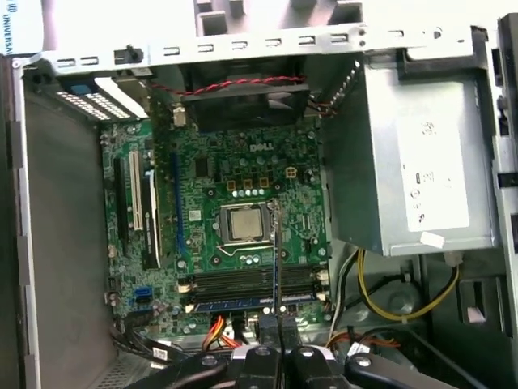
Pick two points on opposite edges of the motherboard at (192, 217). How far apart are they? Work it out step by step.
Real span ≈ 24.4 cm
Edge pixels: (106, 221), (325, 213)
Apparent span = sqrt((325 - 106)^2 + (221 - 213)^2) = 219 px
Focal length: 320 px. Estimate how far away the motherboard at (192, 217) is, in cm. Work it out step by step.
Distance from the camera = focal length * real span / apparent span = 320 * 24.4 / 219 = 35.7 cm
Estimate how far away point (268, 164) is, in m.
0.360
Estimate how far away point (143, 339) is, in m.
0.289
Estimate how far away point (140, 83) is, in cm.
26.2
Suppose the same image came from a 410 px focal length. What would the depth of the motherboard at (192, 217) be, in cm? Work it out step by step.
Distance from the camera = focal length * real span / apparent span = 410 * 24.4 / 219 = 45.7 cm
